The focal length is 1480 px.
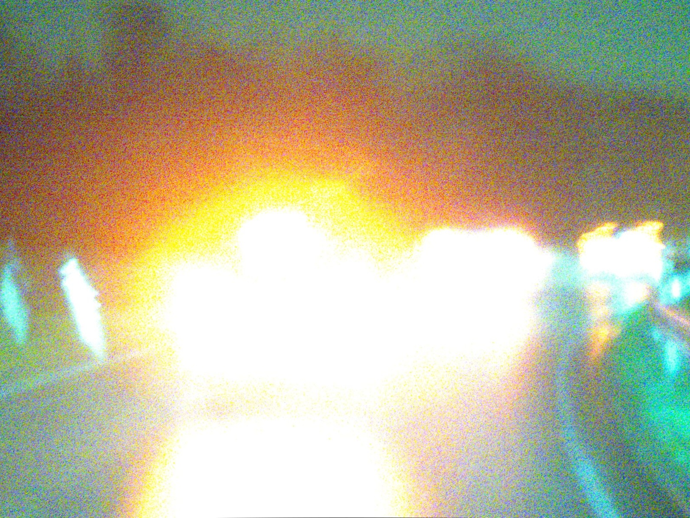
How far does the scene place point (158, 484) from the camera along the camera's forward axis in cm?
868

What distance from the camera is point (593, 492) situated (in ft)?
28.3

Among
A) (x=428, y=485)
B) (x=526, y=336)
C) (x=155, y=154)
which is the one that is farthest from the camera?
(x=155, y=154)

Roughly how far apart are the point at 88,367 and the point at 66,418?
4.00 meters

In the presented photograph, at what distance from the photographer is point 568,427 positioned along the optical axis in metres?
11.4

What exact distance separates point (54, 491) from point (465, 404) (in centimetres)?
497

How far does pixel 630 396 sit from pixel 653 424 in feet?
6.08

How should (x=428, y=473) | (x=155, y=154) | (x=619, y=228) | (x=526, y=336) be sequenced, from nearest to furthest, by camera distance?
(x=428, y=473)
(x=526, y=336)
(x=619, y=228)
(x=155, y=154)

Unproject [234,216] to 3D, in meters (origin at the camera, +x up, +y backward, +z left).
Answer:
(0.34, -11.80, 0.88)

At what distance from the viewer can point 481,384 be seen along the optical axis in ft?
47.1

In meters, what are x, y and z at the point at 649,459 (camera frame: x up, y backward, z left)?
(-1.32, -9.80, -2.01)

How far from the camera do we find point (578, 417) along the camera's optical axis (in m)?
11.8

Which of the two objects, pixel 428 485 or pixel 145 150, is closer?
pixel 428 485

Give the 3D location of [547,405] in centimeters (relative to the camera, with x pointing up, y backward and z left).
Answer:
(-125, -1270, -174)

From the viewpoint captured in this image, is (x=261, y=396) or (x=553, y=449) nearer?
(x=553, y=449)

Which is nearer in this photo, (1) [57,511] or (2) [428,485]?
(1) [57,511]

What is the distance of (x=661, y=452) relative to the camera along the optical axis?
9.99 meters

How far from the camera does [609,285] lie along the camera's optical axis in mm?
40024

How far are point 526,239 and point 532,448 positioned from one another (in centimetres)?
1741

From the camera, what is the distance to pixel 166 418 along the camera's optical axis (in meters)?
11.8

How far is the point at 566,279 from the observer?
27.4 m

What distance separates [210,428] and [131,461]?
194 cm

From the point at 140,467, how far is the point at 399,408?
10.6 ft
